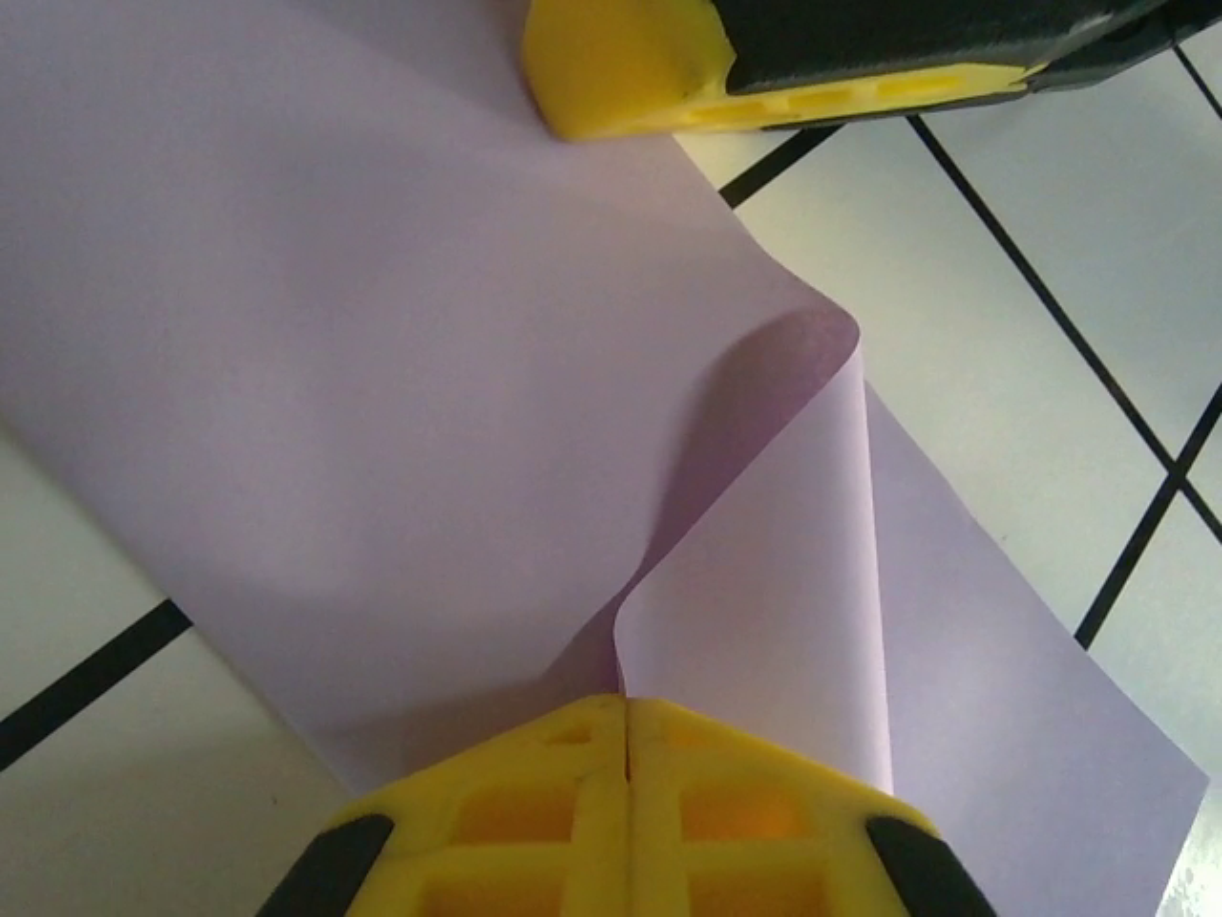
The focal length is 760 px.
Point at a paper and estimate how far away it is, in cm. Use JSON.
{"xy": [413, 377], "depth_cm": 9.8}
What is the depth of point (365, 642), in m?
0.09
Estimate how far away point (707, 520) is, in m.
0.11
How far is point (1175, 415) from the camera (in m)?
0.16
